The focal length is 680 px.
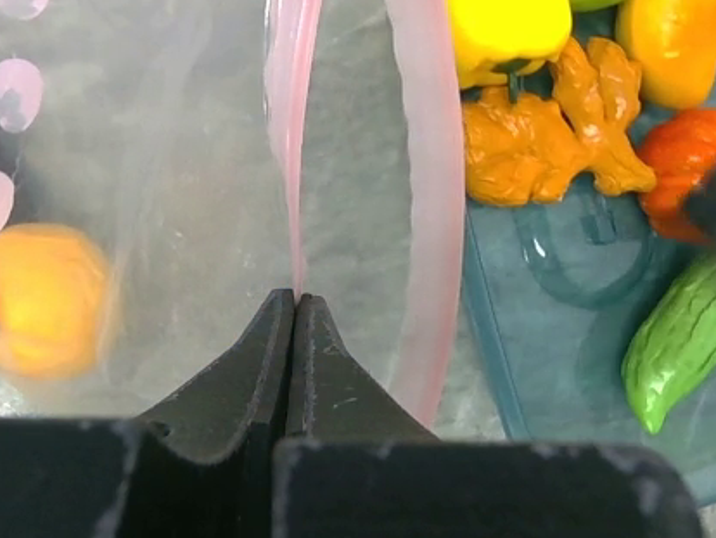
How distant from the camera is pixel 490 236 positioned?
401mm

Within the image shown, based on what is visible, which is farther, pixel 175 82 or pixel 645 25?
pixel 645 25

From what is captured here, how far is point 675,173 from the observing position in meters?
0.38

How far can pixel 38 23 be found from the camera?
1.038 feet

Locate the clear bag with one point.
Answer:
[125, 70]

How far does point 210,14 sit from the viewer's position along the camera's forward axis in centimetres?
34.5

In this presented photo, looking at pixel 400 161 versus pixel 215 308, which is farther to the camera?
pixel 400 161

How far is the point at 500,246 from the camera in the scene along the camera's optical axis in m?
0.40

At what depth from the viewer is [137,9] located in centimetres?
33.1

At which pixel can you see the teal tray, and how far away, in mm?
(486, 331), 404 mm

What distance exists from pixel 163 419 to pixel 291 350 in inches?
1.33

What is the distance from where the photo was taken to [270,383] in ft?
0.31

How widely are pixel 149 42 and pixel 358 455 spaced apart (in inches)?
13.51

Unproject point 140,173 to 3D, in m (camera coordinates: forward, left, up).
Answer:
(0.338, 0.111, 0.049)

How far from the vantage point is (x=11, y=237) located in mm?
293

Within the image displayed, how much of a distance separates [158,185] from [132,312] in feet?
0.21

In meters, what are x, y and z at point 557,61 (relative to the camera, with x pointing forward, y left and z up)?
(0.374, -0.111, 0.116)

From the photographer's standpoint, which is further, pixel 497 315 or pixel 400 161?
pixel 497 315

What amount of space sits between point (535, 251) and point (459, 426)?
0.370 ft
